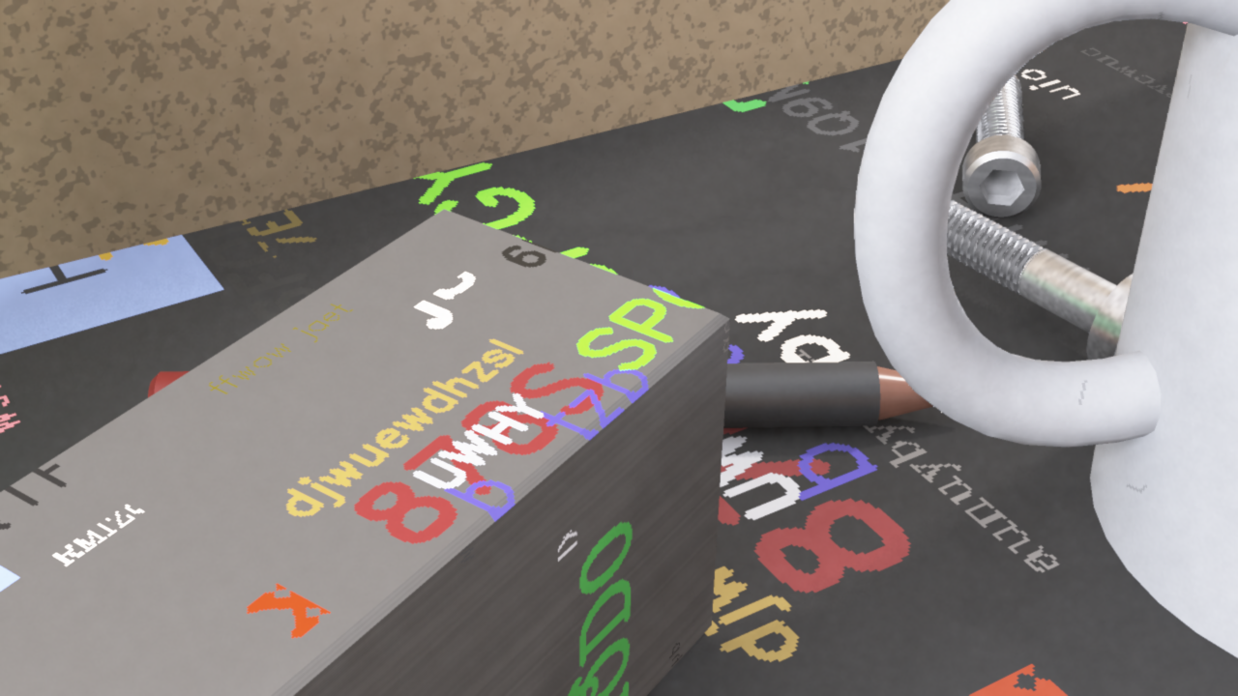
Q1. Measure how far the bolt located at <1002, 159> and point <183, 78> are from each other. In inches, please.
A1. 5.0in

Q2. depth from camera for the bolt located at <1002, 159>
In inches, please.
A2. 10.7in

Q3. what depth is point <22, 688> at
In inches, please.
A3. 5.1in

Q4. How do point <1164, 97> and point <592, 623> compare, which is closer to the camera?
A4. point <592, 623>

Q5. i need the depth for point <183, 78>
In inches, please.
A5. 10.1in

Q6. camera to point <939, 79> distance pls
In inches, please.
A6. 6.7in

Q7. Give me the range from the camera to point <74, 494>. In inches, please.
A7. 5.8in

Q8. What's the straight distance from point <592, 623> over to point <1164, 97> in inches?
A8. 7.6in

